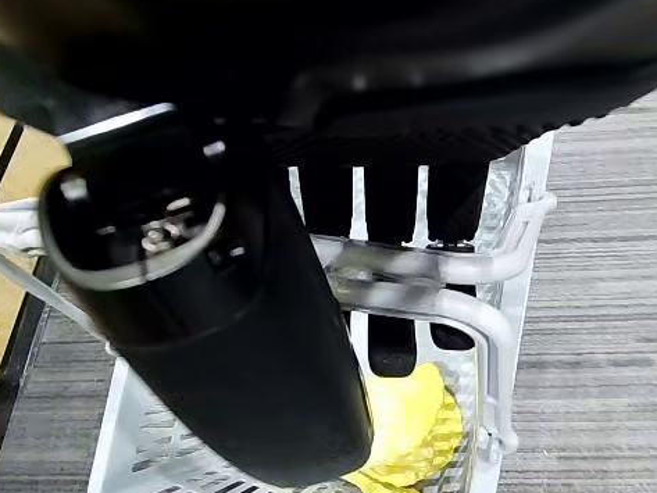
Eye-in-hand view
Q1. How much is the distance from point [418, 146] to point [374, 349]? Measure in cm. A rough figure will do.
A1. 8 centimetres.

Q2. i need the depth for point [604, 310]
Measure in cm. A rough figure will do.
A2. 60 centimetres.

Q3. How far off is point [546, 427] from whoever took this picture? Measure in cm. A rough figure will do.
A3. 53 centimetres.

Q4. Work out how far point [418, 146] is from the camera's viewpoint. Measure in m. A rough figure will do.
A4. 0.07 metres.

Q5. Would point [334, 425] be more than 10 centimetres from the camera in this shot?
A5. No.

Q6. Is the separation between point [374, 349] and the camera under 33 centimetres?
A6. Yes.

